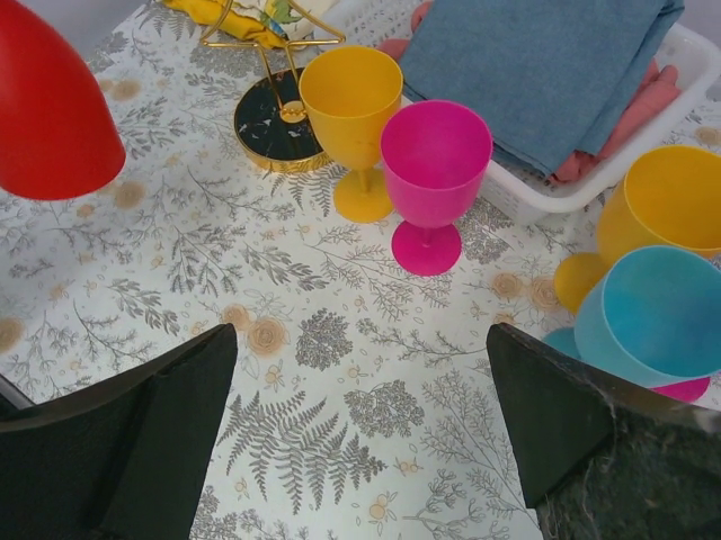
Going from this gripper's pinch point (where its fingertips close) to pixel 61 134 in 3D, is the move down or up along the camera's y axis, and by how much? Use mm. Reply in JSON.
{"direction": "up", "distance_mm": 102}

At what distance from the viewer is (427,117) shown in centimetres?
35.0

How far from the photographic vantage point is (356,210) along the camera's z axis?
498 mm

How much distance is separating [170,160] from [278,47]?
222 mm

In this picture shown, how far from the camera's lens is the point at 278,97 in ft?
1.81

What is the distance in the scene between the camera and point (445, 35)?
1.656 ft

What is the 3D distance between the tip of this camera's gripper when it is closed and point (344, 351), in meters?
0.29

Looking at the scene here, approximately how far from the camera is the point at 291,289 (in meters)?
0.47

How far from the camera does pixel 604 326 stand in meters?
0.26

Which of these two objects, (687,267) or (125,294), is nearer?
(687,267)

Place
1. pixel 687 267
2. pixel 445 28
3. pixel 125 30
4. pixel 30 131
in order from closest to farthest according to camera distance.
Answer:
pixel 30 131 → pixel 687 267 → pixel 445 28 → pixel 125 30

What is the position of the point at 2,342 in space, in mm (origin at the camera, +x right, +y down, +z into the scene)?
(-391, 73, 471)

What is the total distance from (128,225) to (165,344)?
0.16 meters

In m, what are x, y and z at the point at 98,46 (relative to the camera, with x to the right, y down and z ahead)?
(-0.398, -0.343, 0.653)

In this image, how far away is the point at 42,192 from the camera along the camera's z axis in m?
0.28

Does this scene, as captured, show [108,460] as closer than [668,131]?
Yes

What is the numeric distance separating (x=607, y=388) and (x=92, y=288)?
0.53 metres

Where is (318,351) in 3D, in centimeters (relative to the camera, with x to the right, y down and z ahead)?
(-4.6, 7.6, 43.9)

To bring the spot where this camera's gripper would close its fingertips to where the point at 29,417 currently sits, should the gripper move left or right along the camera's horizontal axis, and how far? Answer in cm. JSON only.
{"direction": "left", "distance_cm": 5.3}

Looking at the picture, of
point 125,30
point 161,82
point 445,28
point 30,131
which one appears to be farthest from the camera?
point 125,30

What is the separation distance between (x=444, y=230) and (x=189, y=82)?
0.41 m

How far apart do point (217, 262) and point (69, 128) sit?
0.785ft

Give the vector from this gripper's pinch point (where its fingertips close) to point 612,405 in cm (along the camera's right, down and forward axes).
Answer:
(4.4, 0.4, -7.3)

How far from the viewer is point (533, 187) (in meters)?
0.49

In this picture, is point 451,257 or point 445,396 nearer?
point 445,396

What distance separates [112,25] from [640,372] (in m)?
0.83

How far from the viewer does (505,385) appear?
13.1cm
